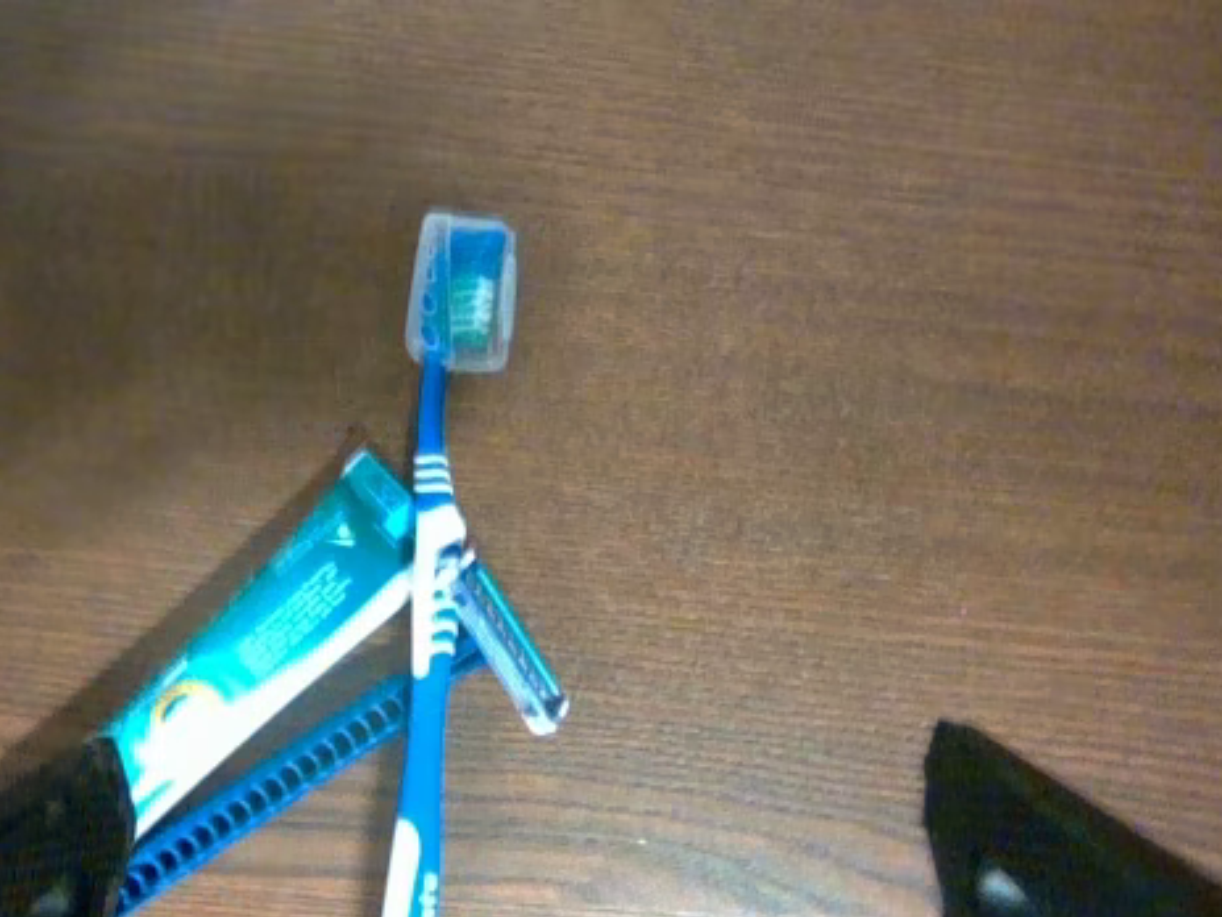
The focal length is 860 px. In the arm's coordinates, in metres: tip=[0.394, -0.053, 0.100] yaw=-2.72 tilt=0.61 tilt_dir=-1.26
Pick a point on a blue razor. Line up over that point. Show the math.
Blue razor: at (509, 646)
Where the gripper would land: (460, 698)
Error right in the picture ≈ 0.010 m
Error up in the picture ≈ 0.013 m
Picture right, in the arm's axes = (cos(yaw), sin(yaw)) = (cos(-2.72), sin(-2.72)) = (-0.912, -0.409)
Picture up, in the arm's axes = (-sin(yaw), cos(yaw)) = (0.409, -0.912)
Move = error right * picture right + error up * picture up = 0.010 * (-0.912, -0.409) + 0.013 * (0.409, -0.912) = (-0.004, -0.016) m
Target = tip + move = (0.394, -0.053) + (-0.004, -0.016) = (0.390, -0.069) m
Length of the move = sqrt((-0.004)^2 + (-0.016)^2) = 0.016 m
Lined up to begin with (within 0.02 m)? 0.016 < 0.02, so yes
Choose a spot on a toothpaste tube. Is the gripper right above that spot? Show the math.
Toothpaste tube: at (272, 641)
Where the gripper would land: (460, 698)
Error right in the picture ≈ -0.043 m
Error up in the picture ≈ 0.014 m
Picture right, in the arm's axes = (cos(yaw), sin(yaw)) = (cos(-2.72), sin(-2.72)) = (-0.912, -0.409)
Picture up, in the arm's axes = (-sin(yaw), cos(yaw)) = (0.409, -0.912)
Move = error right * picture right + error up * picture up = -0.043 * (-0.912, -0.409) + 0.014 * (0.409, -0.912) = (0.045, 0.005) m
Target = tip + move = (0.394, -0.053) + (0.045, 0.005) = (0.439, -0.048) m
Length of the move = sqrt(0.045^2 + 0.005^2) = 0.045 m
Lined up (within 0.02 m)? 0.045 >= 0.02, so no
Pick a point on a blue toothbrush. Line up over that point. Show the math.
Blue toothbrush: at (427, 528)
Where the gripper would land: (460, 698)
Error right in the picture ≈ -0.008 m
Error up in the picture ≈ 0.040 m
Picture right, in the arm's axes = (cos(yaw), sin(yaw)) = (cos(-2.72), sin(-2.72)) = (-0.912, -0.409)
Picture up, in the arm's axes = (-sin(yaw), cos(yaw)) = (0.409, -0.912)
Move = error right * picture right + error up * picture up = -0.008 * (-0.912, -0.409) + 0.040 * (0.409, -0.912) = (0.024, -0.033) m
Target = tip + move = (0.394, -0.053) + (0.024, -0.033) = (0.418, -0.086) m
Length of the move = sqrt(0.024^2 + (-0.033)^2) = 0.041 m
Lined up to begin with (within 0.02 m)? 0.041 >= 0.02, so no
